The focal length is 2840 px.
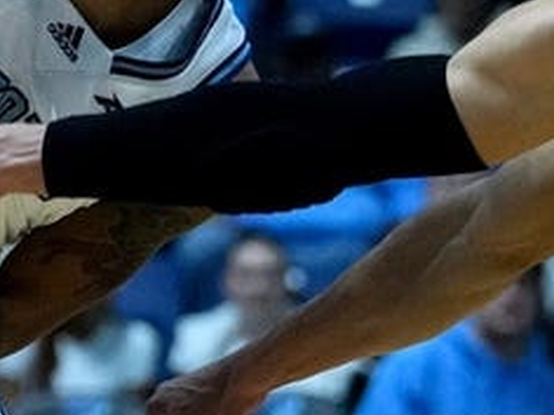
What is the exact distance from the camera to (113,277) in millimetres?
5117

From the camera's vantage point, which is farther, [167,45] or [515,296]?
[515,296]

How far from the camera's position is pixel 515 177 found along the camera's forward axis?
483cm

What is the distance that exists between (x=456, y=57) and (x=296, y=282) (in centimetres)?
473

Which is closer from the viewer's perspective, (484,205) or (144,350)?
(484,205)

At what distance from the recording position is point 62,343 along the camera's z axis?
857 centimetres

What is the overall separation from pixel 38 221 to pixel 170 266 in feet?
13.9

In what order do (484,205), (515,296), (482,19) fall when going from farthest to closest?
(482,19)
(515,296)
(484,205)

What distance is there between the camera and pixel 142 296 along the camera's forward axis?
9347 millimetres

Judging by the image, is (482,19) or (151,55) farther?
(482,19)

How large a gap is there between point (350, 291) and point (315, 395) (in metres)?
3.27

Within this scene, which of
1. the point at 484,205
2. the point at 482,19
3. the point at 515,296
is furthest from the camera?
the point at 482,19

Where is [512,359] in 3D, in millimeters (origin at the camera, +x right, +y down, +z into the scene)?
(660, 426, 7978)

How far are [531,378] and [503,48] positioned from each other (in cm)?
385

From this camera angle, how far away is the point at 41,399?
8063 mm

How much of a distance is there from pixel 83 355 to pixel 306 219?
102 centimetres

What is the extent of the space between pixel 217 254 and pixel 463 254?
13.9ft

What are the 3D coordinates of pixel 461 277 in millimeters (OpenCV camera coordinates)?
(314, 120, 4857)

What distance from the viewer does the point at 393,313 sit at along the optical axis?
15.9 feet

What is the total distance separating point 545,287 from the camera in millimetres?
8842

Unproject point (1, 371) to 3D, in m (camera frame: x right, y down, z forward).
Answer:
(-0.84, 0.50, 8.65)

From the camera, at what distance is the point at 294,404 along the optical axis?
7890 millimetres

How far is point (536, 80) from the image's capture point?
418cm
